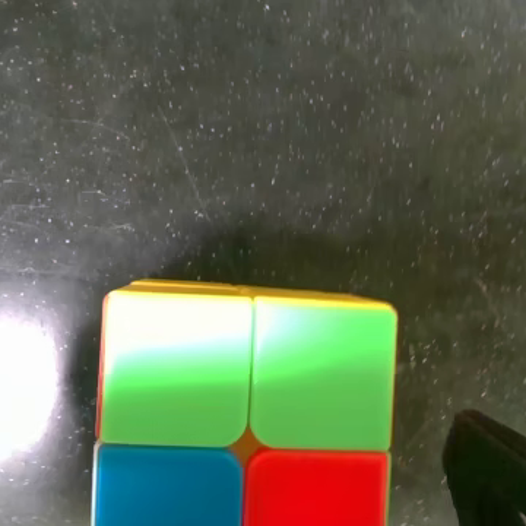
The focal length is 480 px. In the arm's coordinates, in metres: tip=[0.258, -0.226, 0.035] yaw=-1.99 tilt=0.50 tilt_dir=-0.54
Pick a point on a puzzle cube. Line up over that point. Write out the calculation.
Puzzle cube: pixel (246, 417)
Going straight down, the gripper lands at: (221, 414)
Error right in the picture ≈ 0.003 m
Error up in the picture ≈ 0.006 m
Picture right, in the arm's axes = (cos(yaw), sin(yaw)) = (cos(-1.99), sin(-1.99)) = (-0.407, -0.913)
Picture up, in the arm's axes = (-sin(yaw), cos(yaw)) = (0.913, -0.407)
Move = error right · picture right + error up · picture up = 0.003 · (-0.407, -0.913) + 0.006 · (0.913, -0.407) = (0.004, -0.005) m
New position = tip + move = (0.258, -0.226) + (0.004, -0.005) = (0.262, -0.231) m
Distance to move = √(0.004² + (-0.005)²) = 0.006 m
Lined up before the move (within 0.02 m)? 0.006 < 0.02, so yes
